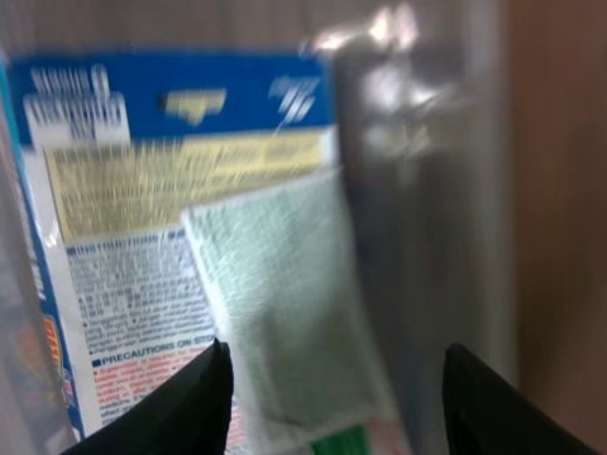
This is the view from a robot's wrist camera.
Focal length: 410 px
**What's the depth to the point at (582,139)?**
I'd say 9.6in.

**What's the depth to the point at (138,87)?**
I'd say 5.1in.

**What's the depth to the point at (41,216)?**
I'd say 5.1in.

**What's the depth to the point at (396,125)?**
I'd say 7.8in.

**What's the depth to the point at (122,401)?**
I'd say 5.6in.

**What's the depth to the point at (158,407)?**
I'd say 2.8in.

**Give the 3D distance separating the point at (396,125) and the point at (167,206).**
About 4.6in, straight-line.

